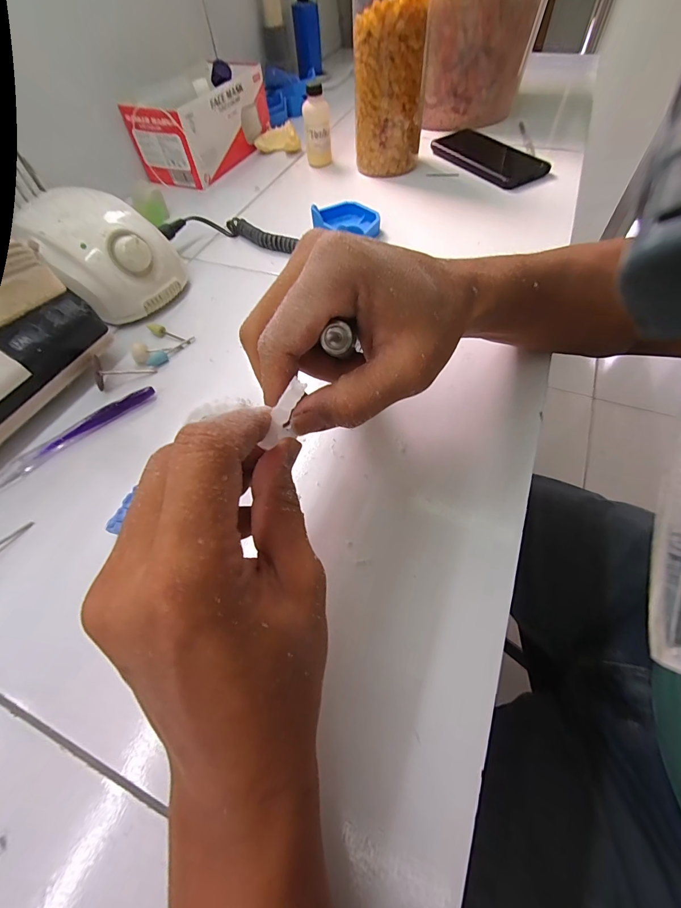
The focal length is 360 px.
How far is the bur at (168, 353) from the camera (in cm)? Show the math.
Edge pixels: (146, 356), (193, 342)
Real span ≈ 4.6 cm
Apparent span = √((193 − 146)² + (356 − 342)²) = 49 px
Depth = focal length × real span / apparent span = 360 × 4.6 / 49 = 33.8 cm
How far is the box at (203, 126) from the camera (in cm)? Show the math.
Edge pixels: (136, 152), (265, 91)
Real span ≈ 21.2 cm
Apparent span = √((265 − 136)² + (152 − 91)²) = 143 px
Depth = focal length × real span / apparent span = 360 × 21.2 / 143 = 53.4 cm
